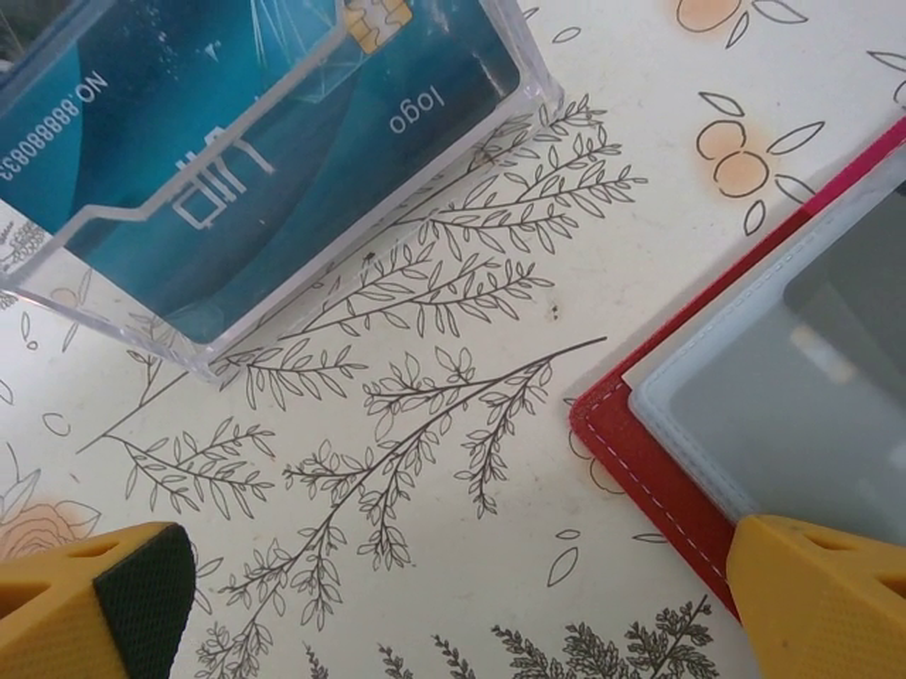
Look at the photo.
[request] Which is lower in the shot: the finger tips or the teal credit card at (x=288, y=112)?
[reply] The finger tips.
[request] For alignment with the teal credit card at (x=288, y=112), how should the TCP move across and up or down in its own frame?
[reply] Left by 3.2 cm, up by 6.6 cm.
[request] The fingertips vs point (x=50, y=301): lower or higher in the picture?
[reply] Lower.
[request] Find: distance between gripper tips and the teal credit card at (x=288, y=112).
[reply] Around 8.4 cm.
